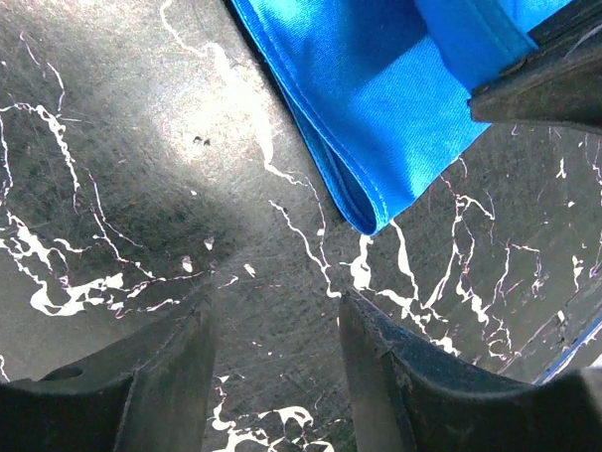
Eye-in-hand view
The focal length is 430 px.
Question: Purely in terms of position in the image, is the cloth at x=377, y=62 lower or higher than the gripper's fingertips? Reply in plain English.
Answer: The cloth at x=377, y=62 is higher in the image.

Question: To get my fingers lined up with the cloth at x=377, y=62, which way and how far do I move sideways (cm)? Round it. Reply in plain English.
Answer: Should be 4 centimeters right.

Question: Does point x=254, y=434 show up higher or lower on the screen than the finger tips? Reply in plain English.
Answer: In the camera image, point x=254, y=434 appears lower than the finger tips.

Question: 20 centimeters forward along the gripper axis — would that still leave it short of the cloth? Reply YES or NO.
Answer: NO

